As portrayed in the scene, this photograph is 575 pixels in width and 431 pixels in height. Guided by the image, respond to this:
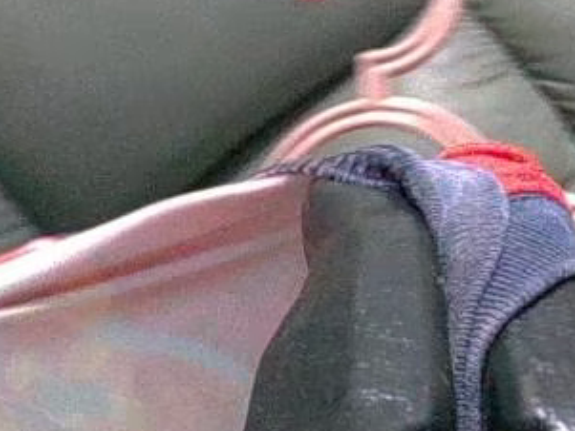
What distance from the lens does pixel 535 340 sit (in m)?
0.062

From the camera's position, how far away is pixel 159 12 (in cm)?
83.1

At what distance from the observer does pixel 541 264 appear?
6.8 cm

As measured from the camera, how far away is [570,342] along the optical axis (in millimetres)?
62

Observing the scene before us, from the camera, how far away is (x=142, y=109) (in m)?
0.854

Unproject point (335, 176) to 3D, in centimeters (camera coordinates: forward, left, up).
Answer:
(8.9, -0.6, 0.5)

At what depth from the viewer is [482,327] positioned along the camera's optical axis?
0.065m

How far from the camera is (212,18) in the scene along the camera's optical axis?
83.0 centimetres

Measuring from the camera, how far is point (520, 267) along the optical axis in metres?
0.068

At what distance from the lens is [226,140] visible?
34.66 inches
